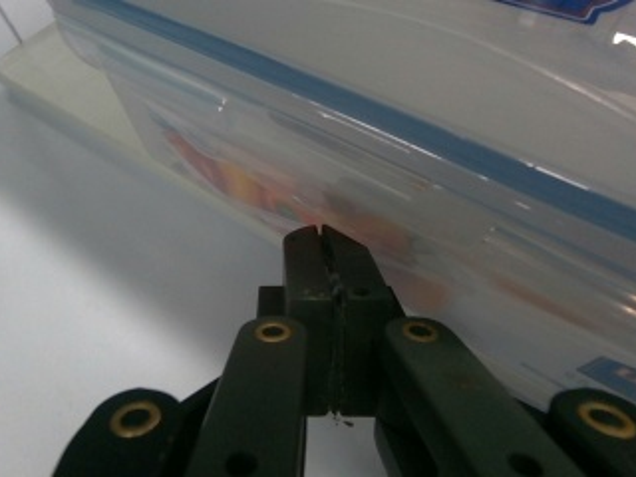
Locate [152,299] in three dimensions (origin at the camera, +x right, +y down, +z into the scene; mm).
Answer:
(-57, 21, 144)

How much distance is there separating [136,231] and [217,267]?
3.6 cm

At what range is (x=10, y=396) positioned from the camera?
0.417ft

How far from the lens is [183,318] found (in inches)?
5.51

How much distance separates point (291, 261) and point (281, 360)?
29 millimetres

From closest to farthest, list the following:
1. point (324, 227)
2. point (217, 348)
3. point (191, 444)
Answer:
point (191, 444)
point (324, 227)
point (217, 348)

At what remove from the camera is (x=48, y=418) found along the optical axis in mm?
124

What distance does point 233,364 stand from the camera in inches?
2.49

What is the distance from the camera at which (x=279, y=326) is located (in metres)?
0.073

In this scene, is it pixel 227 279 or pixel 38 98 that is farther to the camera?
pixel 38 98

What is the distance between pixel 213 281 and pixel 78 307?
47mm

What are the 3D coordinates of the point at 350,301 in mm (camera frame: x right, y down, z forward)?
(6, 11, 78)

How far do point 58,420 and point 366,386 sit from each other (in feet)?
0.333

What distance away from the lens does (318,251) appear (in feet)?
0.313

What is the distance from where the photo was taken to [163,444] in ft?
0.172

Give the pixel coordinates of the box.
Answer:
[460,150]

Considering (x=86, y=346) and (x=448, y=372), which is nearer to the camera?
(x=448, y=372)

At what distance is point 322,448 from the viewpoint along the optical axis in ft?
0.397
